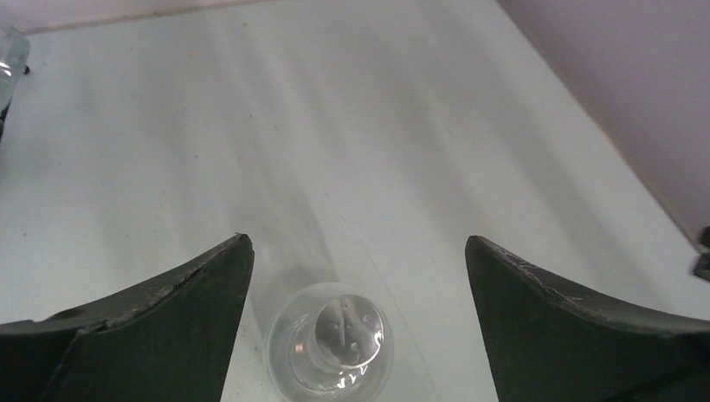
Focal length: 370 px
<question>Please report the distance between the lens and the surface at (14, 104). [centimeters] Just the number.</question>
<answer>45</answer>
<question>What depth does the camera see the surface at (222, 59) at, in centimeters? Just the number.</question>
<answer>52</answer>
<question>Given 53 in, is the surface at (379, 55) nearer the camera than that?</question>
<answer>yep</answer>
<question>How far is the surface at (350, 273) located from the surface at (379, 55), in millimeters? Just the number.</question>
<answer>345</answer>
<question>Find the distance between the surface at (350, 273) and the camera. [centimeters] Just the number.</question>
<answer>42</answer>
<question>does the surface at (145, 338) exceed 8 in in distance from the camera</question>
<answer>nope</answer>
